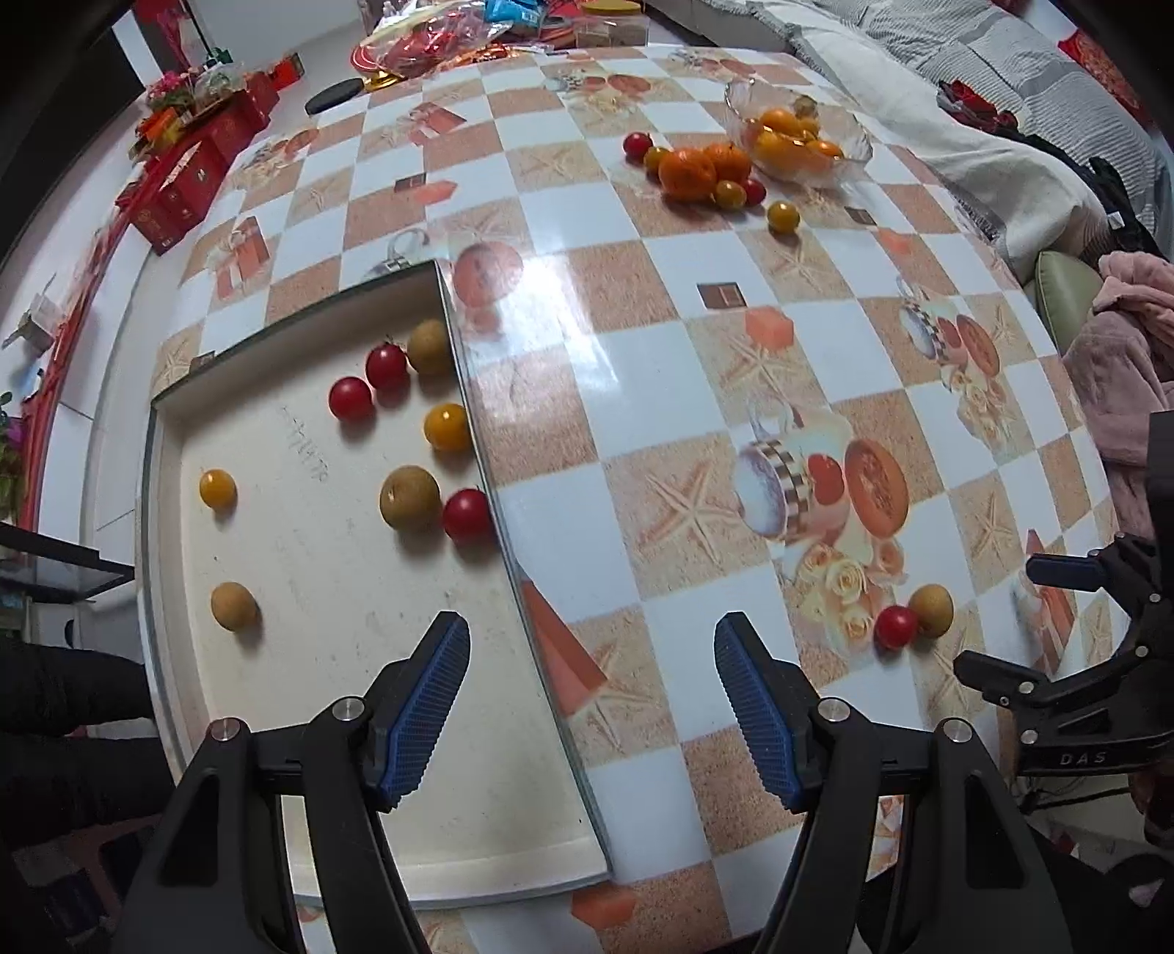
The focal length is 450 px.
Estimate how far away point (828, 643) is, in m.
0.182
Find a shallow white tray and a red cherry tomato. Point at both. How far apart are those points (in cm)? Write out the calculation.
Shallow white tray: at (495, 823), depth ≈ 16.0 cm
Red cherry tomato: at (467, 518), depth ≈ 17.4 cm
Gap across the image ≈ 13.5 cm
Depth gap = 17.4 - 16.0 = 1.4 cm
Distance = sqrt(gap across the image^2 + depth gap^2) = sqrt(13.5^2 + 1.4^2) = 13.6 cm
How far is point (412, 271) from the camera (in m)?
0.193
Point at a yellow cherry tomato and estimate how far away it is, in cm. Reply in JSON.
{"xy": [446, 425], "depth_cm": 18.6}
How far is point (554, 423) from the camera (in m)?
0.207
